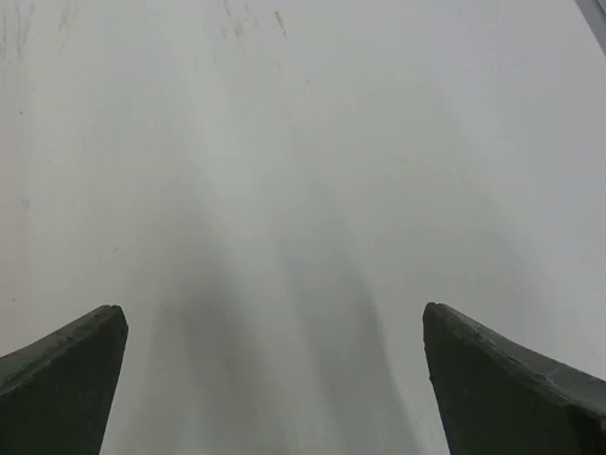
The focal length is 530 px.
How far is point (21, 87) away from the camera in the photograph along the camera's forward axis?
205mm

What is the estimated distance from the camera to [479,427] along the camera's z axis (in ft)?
0.357

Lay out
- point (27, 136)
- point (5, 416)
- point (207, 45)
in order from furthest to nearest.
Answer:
1. point (207, 45)
2. point (27, 136)
3. point (5, 416)

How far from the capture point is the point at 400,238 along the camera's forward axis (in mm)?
206

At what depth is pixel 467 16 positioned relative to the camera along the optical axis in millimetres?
257

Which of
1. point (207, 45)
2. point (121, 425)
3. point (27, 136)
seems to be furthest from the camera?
point (207, 45)

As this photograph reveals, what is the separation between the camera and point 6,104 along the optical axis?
20.1 cm

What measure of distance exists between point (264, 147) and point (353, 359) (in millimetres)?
90

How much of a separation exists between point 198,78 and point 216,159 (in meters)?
0.039

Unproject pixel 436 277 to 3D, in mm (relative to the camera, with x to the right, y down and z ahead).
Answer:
(51, 19, 202)

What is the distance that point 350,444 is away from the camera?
0.173 metres

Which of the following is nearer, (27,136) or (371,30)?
(27,136)

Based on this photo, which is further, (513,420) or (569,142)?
(569,142)

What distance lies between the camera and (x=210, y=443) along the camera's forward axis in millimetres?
166

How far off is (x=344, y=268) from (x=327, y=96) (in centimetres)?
7.7

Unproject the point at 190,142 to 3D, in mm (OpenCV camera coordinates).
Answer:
(-45, -33, 207)

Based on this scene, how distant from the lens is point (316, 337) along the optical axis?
0.185 meters

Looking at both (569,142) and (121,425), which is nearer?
(121,425)

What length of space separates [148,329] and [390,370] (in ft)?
0.283

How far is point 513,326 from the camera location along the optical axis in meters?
0.199

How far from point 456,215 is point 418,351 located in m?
0.058

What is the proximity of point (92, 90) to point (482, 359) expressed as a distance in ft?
0.586

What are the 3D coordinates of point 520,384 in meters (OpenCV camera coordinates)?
(0.038, 0.027, 0.091)
